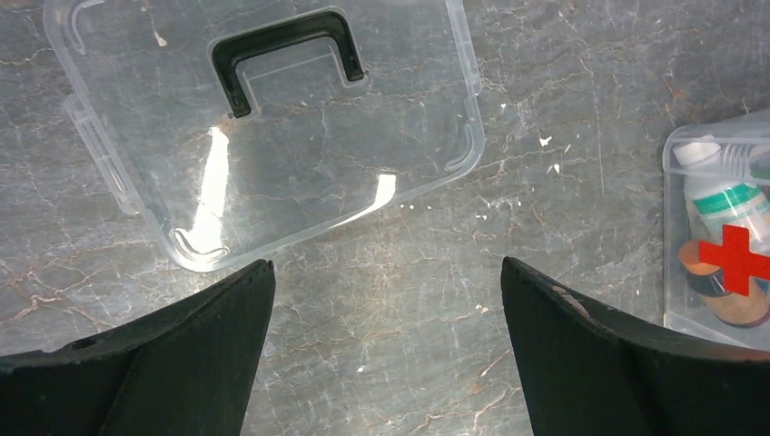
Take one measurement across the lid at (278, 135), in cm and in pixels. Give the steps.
True size ≈ 25.3 cm
Edge pixels: (83, 135), (483, 135)
Size in pixels = 483 − 83 = 400 px
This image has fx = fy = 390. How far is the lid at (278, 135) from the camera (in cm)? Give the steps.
Distance from the camera = focal length × true size / size in pixels = 390 × 25.3 / 400 = 24.7 cm
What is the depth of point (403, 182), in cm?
28.0
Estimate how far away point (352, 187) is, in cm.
27.1
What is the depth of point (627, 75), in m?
0.313
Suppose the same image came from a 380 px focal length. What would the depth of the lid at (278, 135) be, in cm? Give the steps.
Distance from the camera = focal length × true size / size in pixels = 380 × 25.3 / 400 = 24.0 cm
